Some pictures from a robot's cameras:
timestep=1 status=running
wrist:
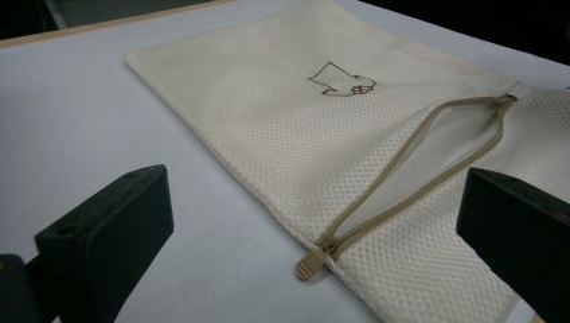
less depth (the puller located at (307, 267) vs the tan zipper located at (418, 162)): puller
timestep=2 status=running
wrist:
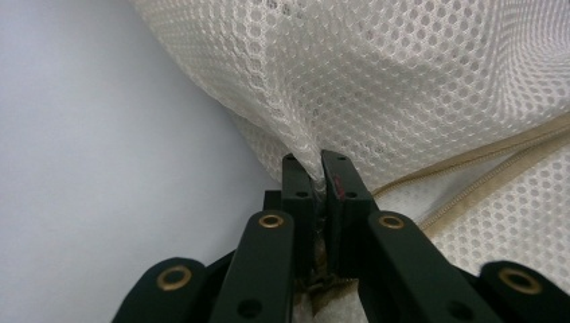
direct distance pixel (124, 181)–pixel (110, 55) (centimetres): 8
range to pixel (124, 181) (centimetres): 12
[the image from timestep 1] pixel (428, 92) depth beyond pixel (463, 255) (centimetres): 12
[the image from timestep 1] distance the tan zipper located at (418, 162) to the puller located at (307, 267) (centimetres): 12
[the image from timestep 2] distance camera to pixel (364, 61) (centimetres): 11
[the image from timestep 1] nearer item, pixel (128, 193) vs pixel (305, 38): pixel (128, 193)
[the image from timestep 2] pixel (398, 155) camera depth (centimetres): 12
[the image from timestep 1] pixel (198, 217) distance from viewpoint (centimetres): 18
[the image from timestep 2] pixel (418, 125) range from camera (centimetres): 12
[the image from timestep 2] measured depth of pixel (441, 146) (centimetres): 13
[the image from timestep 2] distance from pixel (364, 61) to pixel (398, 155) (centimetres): 4
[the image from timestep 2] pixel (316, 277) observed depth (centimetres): 9
